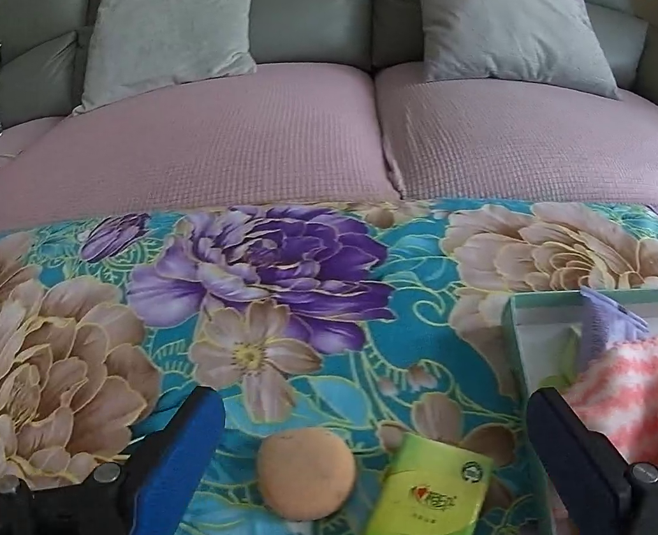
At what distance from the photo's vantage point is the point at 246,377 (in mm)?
226

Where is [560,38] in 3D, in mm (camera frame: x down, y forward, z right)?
(-447, 556, 424)

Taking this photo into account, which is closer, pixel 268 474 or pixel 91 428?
pixel 268 474

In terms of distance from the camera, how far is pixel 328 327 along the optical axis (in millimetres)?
249

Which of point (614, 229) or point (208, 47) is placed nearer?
point (614, 229)

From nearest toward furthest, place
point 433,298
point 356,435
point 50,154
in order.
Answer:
point 356,435, point 433,298, point 50,154

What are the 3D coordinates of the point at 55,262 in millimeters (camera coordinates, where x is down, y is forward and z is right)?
(-8, 315, -269)

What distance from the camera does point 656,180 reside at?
37.4 cm

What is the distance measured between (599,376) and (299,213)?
0.27 meters

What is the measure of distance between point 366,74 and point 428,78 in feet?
0.76

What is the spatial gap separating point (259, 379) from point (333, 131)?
34.5cm

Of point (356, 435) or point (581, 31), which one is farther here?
point (581, 31)

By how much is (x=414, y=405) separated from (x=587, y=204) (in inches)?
11.48

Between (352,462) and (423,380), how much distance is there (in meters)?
0.07

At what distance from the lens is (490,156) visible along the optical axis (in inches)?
16.44

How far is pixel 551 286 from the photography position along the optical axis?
0.26m

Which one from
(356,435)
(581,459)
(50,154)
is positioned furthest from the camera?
(50,154)

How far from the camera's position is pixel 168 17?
626 millimetres

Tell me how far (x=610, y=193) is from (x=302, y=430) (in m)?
0.42

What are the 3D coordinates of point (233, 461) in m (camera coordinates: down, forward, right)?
(0.103, 0.189, -0.054)

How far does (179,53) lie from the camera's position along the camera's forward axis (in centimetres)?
63.7

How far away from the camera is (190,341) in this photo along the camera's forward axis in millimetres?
248

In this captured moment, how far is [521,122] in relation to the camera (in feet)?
1.53
